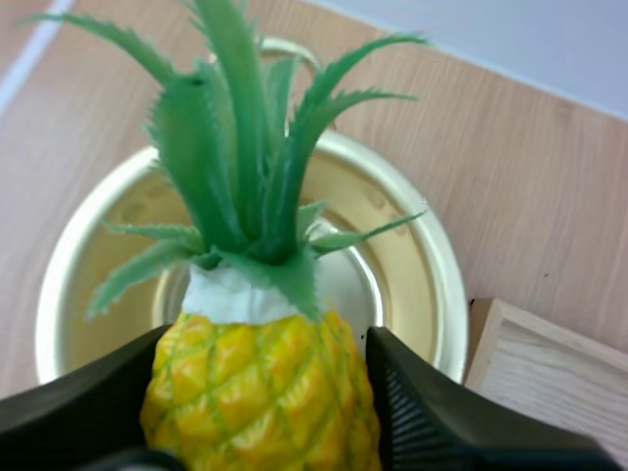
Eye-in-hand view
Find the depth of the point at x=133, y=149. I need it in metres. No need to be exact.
0.23
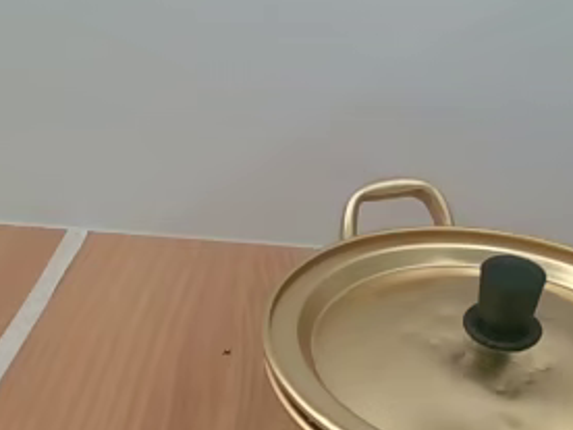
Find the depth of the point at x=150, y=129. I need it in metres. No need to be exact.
0.47
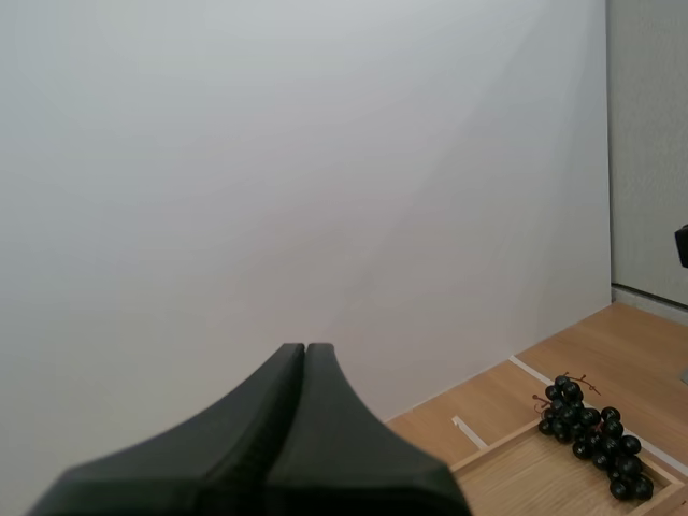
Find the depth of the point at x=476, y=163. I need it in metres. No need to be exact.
0.61
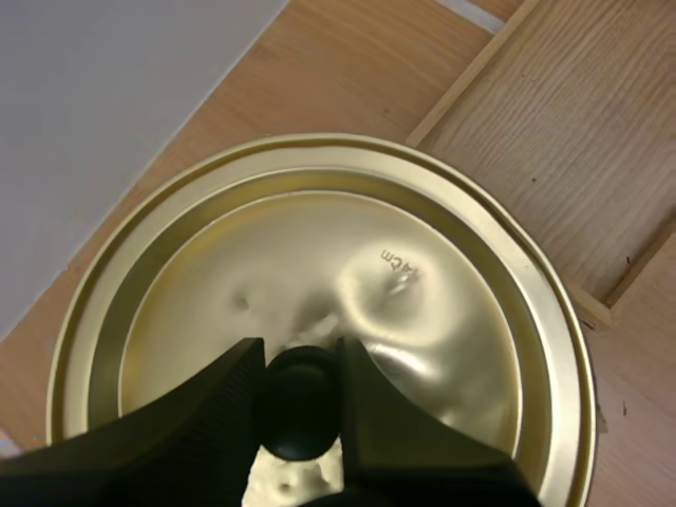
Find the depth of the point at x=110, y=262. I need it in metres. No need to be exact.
0.14
